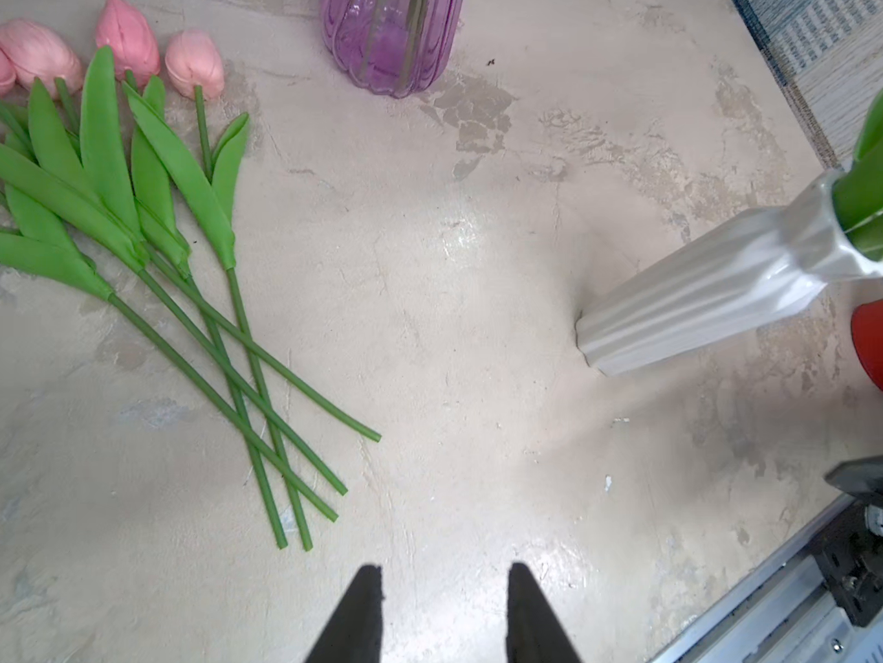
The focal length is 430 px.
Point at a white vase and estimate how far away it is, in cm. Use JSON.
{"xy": [751, 272], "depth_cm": 22.6}
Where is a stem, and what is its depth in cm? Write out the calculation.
Pixel: (182, 364)
Edge pixels: (111, 295), (335, 519)
Size in the image = √((335 - 111)² + (519 - 295)²) = 317 px
Real size ≈ 17.5 cm
Depth = focal length · real size / size in the image = 430 · 17.5 / 317 = 23.7 cm
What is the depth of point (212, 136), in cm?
30.3
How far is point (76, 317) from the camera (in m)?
0.246
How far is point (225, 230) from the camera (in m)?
0.274
